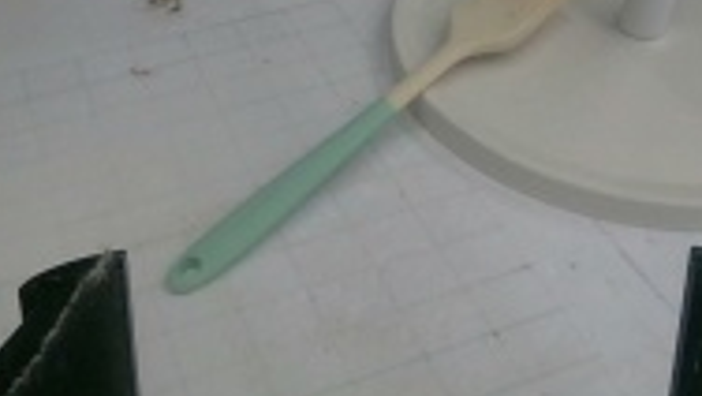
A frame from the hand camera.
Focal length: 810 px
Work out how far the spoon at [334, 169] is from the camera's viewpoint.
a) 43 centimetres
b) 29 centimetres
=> b
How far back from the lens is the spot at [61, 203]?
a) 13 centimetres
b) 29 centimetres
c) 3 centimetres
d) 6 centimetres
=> b
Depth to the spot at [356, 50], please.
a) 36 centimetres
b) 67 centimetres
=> a
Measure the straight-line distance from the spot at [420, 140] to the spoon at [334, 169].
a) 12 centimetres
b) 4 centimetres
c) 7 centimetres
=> b
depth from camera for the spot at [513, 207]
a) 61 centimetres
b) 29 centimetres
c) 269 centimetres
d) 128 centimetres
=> b
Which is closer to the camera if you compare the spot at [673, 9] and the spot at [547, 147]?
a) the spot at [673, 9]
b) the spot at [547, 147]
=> b
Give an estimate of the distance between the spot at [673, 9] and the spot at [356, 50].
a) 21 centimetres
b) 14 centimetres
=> b
